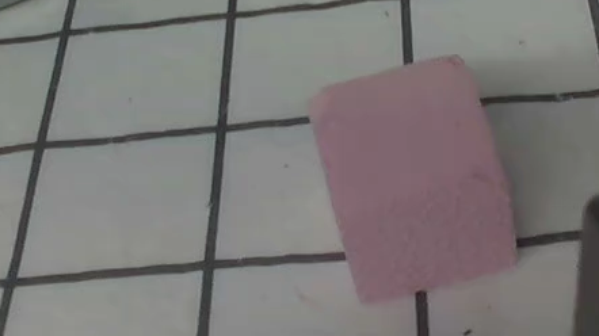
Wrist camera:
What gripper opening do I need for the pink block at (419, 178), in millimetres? 35 millimetres
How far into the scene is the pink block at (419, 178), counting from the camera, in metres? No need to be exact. 0.25 metres
